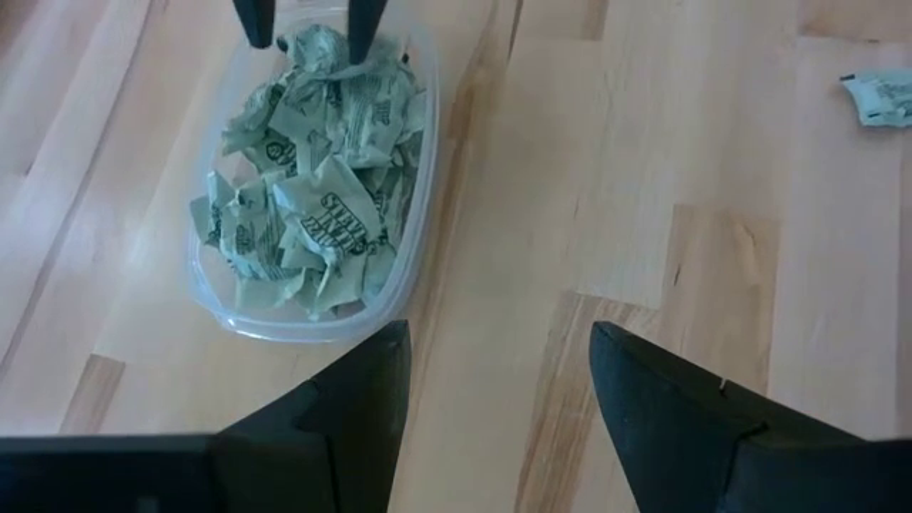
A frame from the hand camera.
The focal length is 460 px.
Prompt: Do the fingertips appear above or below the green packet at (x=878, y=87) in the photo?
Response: below

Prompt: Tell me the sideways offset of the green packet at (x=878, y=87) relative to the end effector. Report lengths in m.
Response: 0.169m to the right

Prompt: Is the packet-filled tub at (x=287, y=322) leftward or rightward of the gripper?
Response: left

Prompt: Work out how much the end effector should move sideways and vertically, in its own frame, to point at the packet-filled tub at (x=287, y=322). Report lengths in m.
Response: 0.079m to the left and 0.030m down

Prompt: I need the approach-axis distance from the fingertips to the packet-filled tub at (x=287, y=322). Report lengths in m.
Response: approximately 0.066m

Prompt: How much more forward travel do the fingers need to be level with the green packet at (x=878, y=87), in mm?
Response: approximately 114mm

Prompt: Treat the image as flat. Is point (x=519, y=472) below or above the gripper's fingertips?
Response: below

